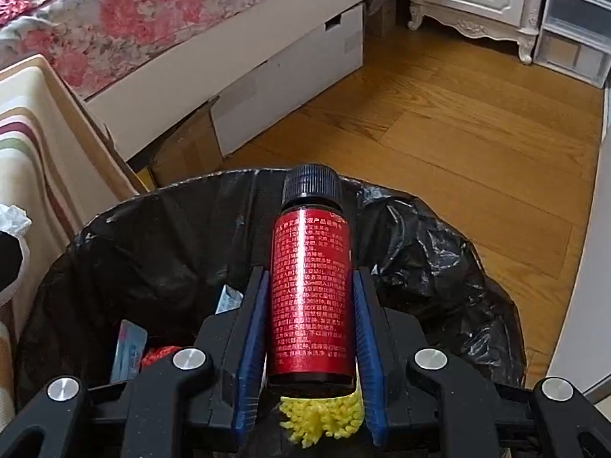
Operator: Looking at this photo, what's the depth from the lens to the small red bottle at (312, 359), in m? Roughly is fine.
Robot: The camera is 0.09 meters from the small red bottle at (312, 359).
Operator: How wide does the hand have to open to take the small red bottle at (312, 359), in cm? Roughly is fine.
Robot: About 2 centimeters.
